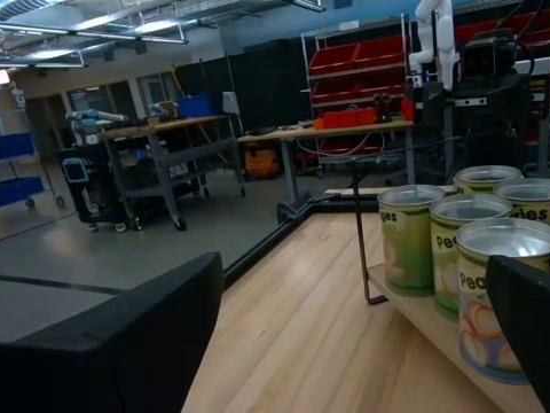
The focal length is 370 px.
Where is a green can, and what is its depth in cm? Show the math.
Location: (477, 179)
Edge pixels: (454, 180), (521, 177)
Apparent size = √((521 − 454)² + (180 − 177)²) = 67 px
Real size ≈ 6.8 cm
Depth = focal length × real size ÷ apparent size = 370 × 6.8 ÷ 67 = 37.6 cm
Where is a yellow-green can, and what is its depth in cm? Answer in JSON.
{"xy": [458, 210], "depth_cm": 32.3}
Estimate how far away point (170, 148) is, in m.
4.035
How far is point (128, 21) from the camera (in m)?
5.283
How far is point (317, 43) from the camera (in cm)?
454.5
